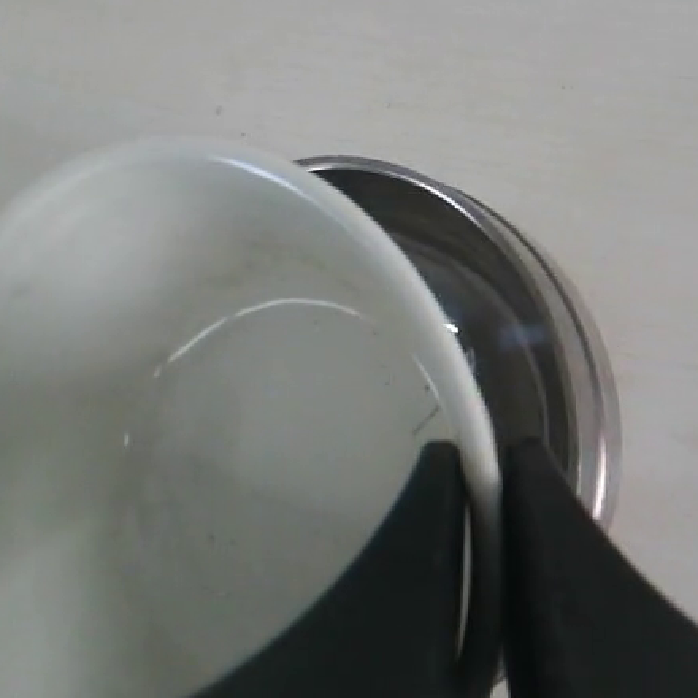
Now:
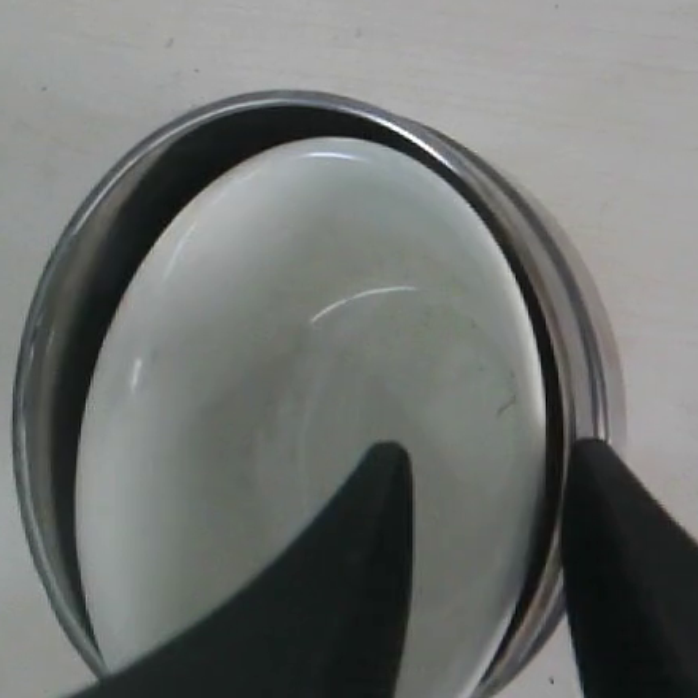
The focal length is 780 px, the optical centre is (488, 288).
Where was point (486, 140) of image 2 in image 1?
[501, 200]
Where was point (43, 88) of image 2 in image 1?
[100, 145]
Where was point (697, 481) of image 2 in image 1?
[686, 503]
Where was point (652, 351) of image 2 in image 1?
[647, 387]
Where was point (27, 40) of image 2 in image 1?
[87, 103]
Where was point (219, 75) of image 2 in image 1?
[263, 138]
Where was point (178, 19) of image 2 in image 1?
[227, 89]
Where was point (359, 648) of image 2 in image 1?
on the gripper
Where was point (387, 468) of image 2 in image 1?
on the gripper
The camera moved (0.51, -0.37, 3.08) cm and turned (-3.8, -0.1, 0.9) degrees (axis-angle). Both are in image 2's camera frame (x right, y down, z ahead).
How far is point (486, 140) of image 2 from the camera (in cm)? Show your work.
In image 1: (501, 200)
Lens distortion: small
With the camera's turn undone = (501, 200) rotated by (3.8, 0.1, -0.9) degrees = (501, 147)
Shift in x = 501 − 486 = 15 px
Pixels from centre = 501 − 488 = 13 px
Depth = (focal length × move right − pixels from centre × move ahead) ÷ shift = (780 × 0.51 − 13 × 3.08) ÷ 15 = (397.8 − 40.04) ÷ 15 = 357.76 ÷ 15 = 23.9 cm
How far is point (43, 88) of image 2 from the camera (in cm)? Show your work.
In image 1: (100, 145)
Lens distortion: small
With the camera's turn undone = (100, 145) rotated by (3.8, 0.1, -0.9) degrees = (94, 97)
Shift in x = 94 − 43 = 51 px
Pixels from centre = 94 − 488 = -394 px
Depth = (focal length × move right − pixels from centre × move ahead) ÷ shift = (780 × 0.51 − (-394) × 3.08) ÷ 51 = (397.8 − (-1213.52)) ÷ 51 = 1611.32 ÷ 51 = 31.6 cm
